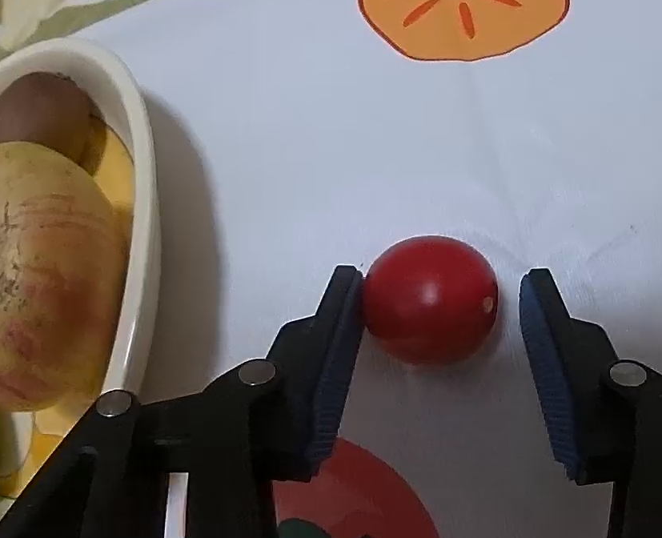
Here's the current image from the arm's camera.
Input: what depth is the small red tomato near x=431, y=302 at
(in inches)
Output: approximately 4.1 inches
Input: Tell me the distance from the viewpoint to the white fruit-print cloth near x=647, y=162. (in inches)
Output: approximately 4.8 inches
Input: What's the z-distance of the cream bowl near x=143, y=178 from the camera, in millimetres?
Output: approximately 129 millimetres
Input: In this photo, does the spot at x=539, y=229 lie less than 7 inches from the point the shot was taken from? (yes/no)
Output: yes
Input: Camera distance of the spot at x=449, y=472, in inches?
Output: approximately 4.6 inches
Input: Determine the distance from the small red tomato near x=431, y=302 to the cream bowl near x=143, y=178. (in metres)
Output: approximately 0.083 metres
